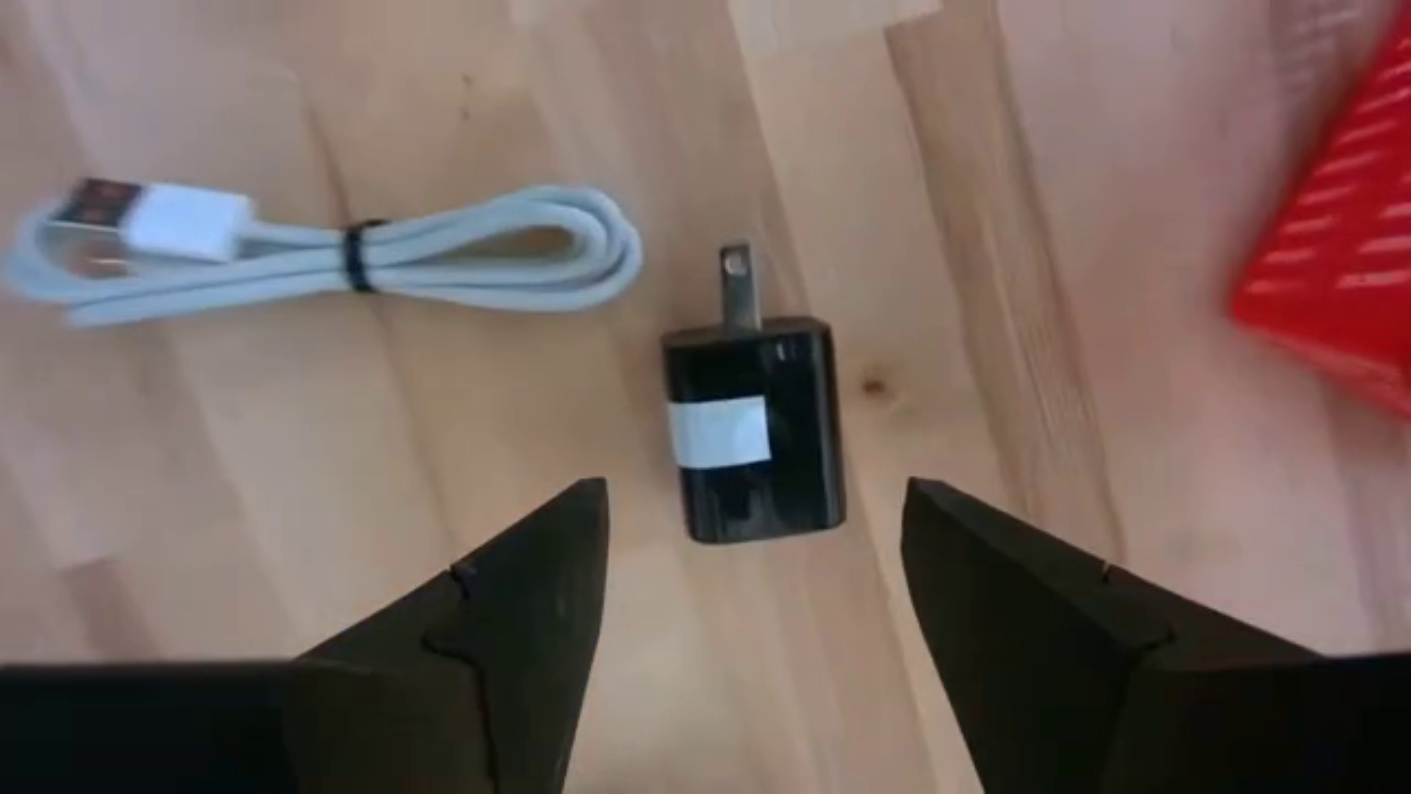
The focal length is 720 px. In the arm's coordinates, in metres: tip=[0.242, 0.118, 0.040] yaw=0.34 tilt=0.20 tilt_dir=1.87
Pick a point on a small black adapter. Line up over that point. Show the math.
Small black adapter: pixel (757, 431)
Going straight down, the gripper lands at: (753, 457)
Error right in the image ~ 0.001 m
Error up in the image ~ 0.005 m
Image right, in the arm's axes = (cos(yaw), sin(yaw)) = (cos(0.34), sin(0.34)) = (0.943, 0.333)
Image up, in the arm's axes = (-sin(yaw), cos(yaw)) = (-0.333, 0.943)
Move = error right * image right + error up * image up = 0.001 * (0.943, 0.333) + 0.005 * (-0.333, 0.943) = (-0.001, 0.005) m
Target = tip + move = (0.242, 0.118) + (-0.001, 0.005) = (0.241, 0.123) m
Distance to move = sqrt((-0.001)**2 + 0.005**2) = 0.005 m
Lined up before moving (within 0.02 m)? 0.005 < 0.02, so yes
